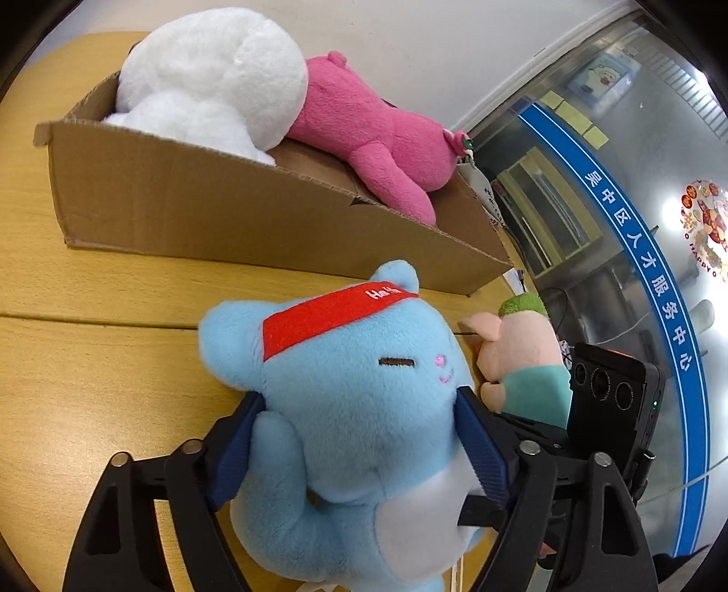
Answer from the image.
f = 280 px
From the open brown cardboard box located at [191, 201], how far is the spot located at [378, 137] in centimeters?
~24.8 centimetres

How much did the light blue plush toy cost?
The photo doesn't show a price, so I can't tell what it cost.

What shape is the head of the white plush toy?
Round, like a ball

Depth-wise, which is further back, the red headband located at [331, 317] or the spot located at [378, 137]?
It's the spot located at [378, 137].

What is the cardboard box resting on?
A yellowish wooden table

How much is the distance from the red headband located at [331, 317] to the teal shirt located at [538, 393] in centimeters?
~22.5 centimetres

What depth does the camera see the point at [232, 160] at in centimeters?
Depth: 10.3 centimetres.

